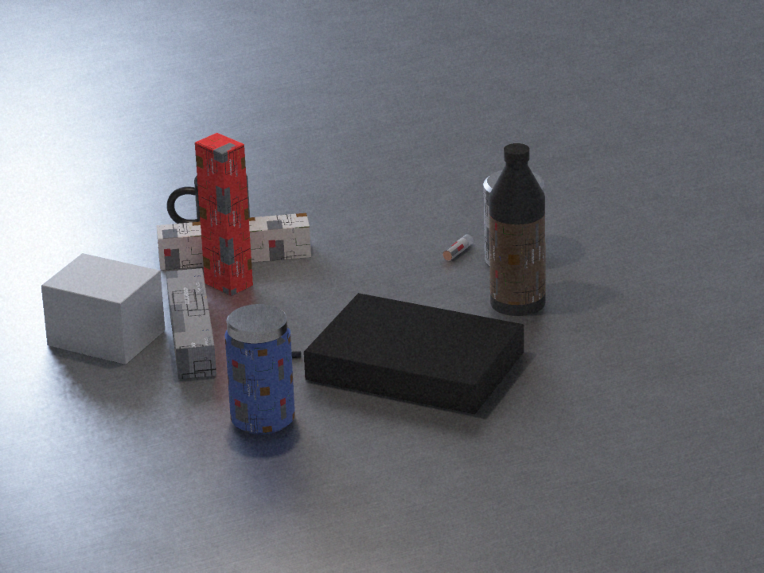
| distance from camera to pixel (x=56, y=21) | 4.0 metres |
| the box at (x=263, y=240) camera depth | 3.3 metres |
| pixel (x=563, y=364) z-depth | 3.1 metres |
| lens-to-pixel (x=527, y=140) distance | 3.6 metres |
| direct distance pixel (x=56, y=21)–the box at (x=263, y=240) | 0.9 metres |
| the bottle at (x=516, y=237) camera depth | 3.1 metres |
